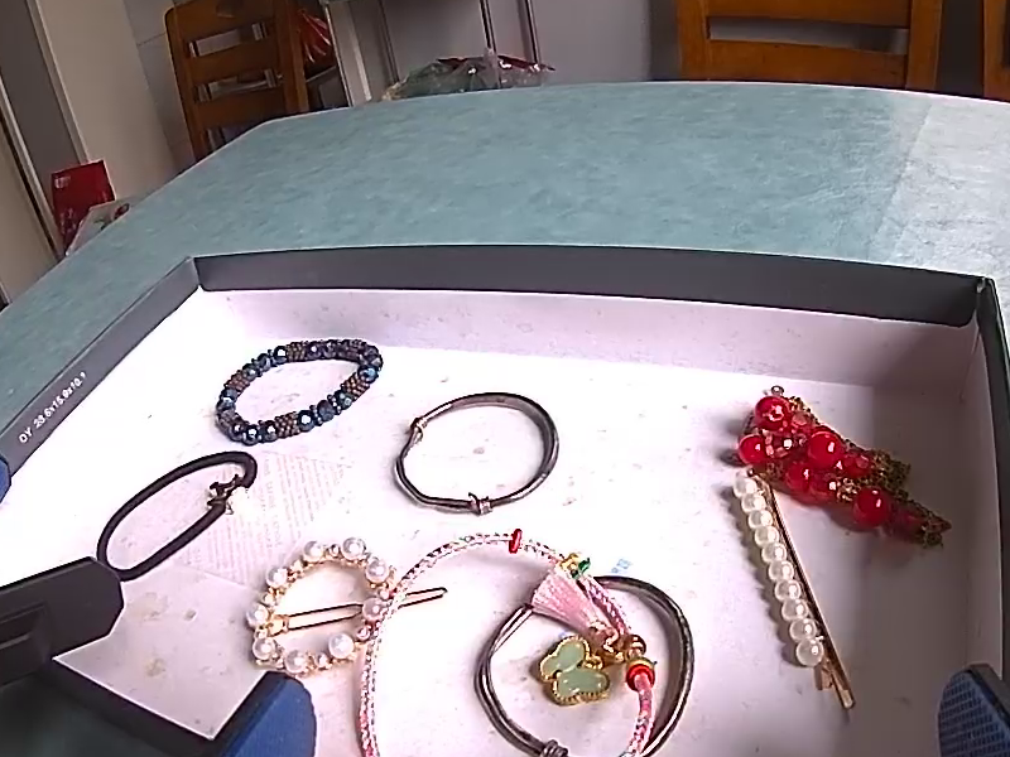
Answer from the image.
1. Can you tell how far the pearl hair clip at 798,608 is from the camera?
6.6 inches
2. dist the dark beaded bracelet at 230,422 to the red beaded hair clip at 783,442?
7.3 inches
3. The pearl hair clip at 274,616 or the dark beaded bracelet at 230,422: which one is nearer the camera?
the pearl hair clip
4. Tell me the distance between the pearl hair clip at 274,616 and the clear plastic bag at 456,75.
44.8 inches
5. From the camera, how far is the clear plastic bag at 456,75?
43.2 inches
